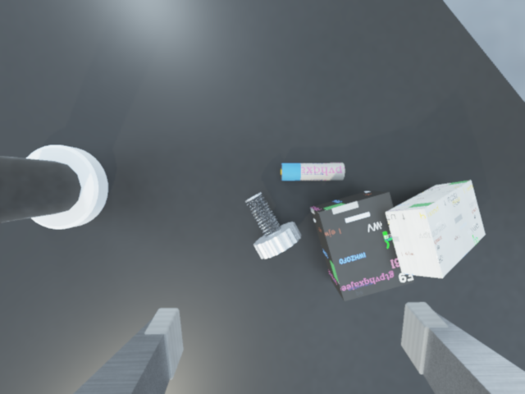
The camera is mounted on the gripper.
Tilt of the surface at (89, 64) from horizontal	0°
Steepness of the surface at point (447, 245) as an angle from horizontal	36°
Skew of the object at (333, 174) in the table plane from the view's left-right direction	0°
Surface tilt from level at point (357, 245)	0°
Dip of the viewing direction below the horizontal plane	87°
